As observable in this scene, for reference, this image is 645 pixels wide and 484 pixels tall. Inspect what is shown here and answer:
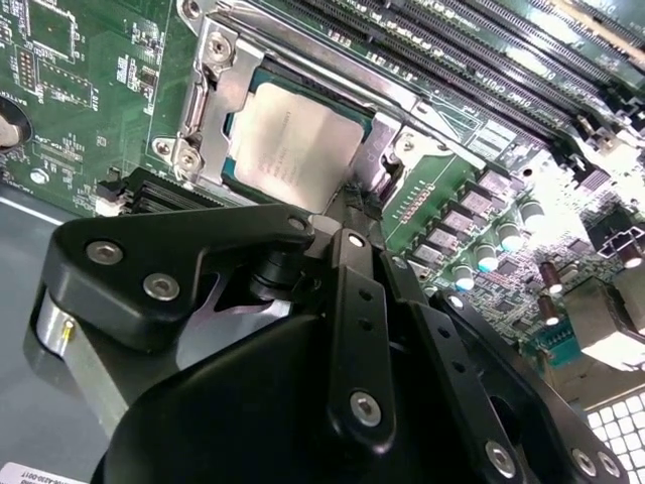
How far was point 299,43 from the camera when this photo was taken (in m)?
0.124

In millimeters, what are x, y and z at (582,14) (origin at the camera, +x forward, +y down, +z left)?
(108, -61, -71)

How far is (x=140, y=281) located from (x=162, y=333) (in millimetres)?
10

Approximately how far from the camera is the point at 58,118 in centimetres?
16.0

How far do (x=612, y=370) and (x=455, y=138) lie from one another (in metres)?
0.125

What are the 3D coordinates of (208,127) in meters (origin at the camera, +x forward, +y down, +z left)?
(0.144, -0.041, 0.041)

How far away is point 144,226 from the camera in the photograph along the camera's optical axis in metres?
0.083

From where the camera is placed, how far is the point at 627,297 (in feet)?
0.517

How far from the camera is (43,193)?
190 mm

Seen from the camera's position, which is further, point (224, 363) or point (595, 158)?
point (595, 158)

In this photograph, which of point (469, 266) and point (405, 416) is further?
point (469, 266)

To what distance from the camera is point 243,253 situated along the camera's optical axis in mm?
97

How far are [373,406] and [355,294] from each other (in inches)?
1.16

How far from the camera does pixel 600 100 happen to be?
119mm

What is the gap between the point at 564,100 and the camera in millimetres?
122

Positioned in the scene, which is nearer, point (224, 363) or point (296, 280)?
point (224, 363)

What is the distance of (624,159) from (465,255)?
2.78 inches

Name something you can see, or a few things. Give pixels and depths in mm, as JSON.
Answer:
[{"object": "green circuit board", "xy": [90, 92], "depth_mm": 150}, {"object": "pale silver-grey cpu", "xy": [296, 142], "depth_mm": 141}]
